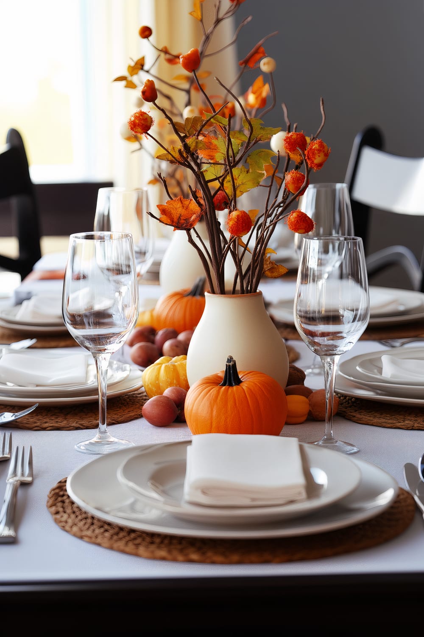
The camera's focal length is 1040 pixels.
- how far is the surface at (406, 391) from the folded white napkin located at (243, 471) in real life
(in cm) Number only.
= 39.7
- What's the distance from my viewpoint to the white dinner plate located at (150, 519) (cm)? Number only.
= 86.4
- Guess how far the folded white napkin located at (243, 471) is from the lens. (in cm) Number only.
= 89.0
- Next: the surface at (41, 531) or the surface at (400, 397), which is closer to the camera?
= surface at (41, 531)
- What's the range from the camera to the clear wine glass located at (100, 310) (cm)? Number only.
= 108.4
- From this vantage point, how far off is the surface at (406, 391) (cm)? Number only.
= 122.8
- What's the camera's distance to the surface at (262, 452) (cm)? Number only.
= 92.3
